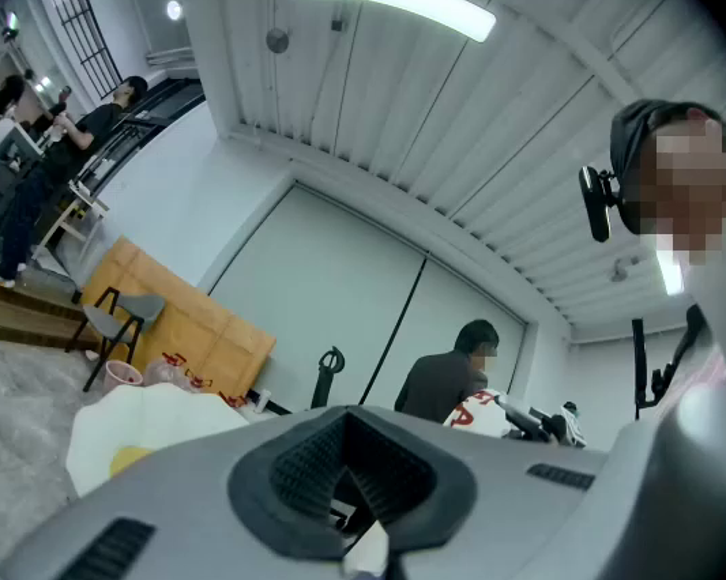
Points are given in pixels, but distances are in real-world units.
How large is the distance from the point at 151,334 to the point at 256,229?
1.27 meters

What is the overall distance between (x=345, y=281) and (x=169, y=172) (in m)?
2.21

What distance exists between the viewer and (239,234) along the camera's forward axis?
5.194 ft

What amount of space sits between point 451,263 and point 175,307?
2.56 m

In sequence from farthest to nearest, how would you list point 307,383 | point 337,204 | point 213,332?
1. point 337,204
2. point 307,383
3. point 213,332

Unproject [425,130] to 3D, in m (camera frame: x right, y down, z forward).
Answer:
(0.514, -1.270, 1.405)

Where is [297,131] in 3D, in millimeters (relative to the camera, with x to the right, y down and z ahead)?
(-621, -1631, 1759)

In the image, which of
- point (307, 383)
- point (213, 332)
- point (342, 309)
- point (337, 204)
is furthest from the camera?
point (337, 204)

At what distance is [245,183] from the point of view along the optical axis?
1.69m

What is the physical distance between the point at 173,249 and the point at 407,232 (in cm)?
218.4

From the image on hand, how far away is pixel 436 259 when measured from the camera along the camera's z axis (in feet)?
7.13

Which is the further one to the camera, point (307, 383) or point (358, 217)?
point (358, 217)

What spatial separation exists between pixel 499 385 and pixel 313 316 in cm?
209.6

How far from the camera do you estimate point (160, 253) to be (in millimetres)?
1250

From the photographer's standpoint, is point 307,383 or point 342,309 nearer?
point 307,383

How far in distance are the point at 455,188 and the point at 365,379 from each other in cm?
187.9

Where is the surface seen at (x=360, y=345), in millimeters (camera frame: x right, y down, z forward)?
(-19, 460, 1671)

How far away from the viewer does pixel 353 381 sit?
60.97 inches

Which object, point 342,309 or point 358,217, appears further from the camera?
point 358,217

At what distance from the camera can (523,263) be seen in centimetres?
208.8

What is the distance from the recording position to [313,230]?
75.40 inches

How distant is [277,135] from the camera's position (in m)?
1.85

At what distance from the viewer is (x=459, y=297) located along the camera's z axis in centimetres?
210.2
